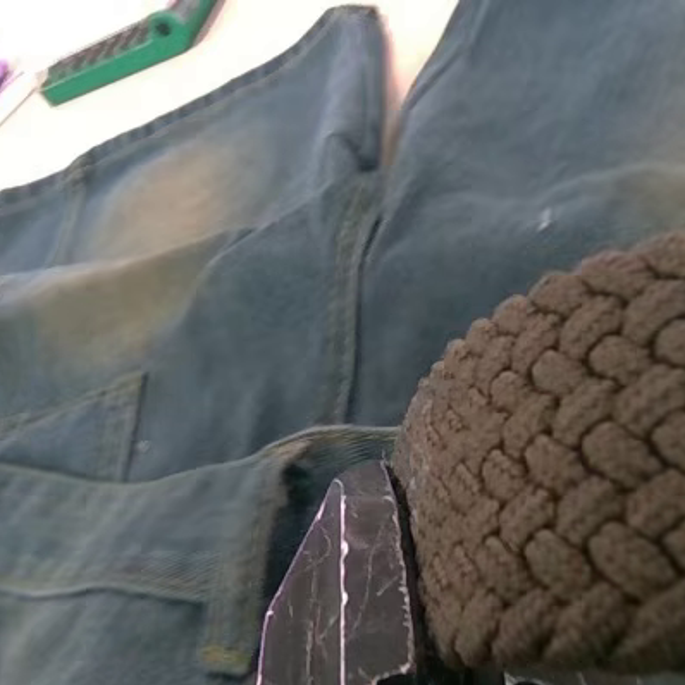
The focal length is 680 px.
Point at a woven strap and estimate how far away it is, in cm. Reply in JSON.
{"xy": [654, 463], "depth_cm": 5.4}
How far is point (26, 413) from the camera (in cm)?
26.4
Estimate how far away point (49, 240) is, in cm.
34.8
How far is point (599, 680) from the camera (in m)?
0.061
